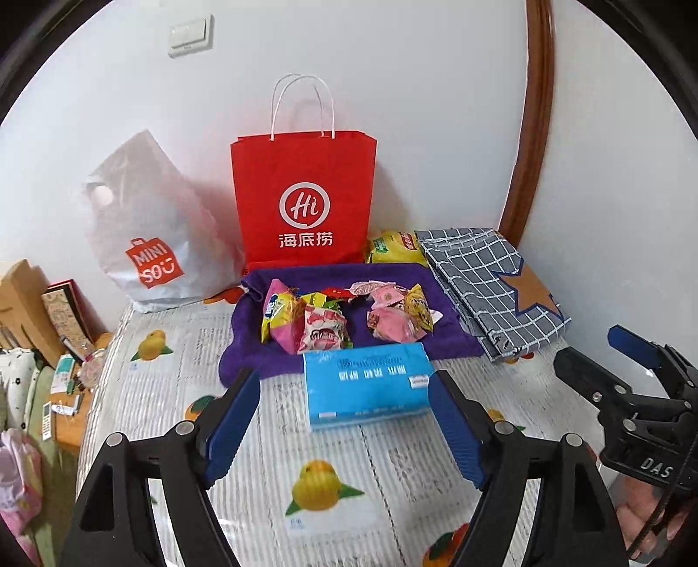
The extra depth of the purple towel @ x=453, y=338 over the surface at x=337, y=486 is 0.127 m.
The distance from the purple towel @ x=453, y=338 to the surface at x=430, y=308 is 0.096 m.
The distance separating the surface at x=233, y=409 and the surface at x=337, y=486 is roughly 0.228 m.
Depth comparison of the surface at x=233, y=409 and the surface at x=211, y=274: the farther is the surface at x=211, y=274.
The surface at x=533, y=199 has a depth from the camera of 0.562 m.
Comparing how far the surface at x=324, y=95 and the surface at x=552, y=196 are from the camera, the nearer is the surface at x=324, y=95.
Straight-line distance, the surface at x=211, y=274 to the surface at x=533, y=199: 0.801 m.
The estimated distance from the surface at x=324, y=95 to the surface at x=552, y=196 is 0.596 m.
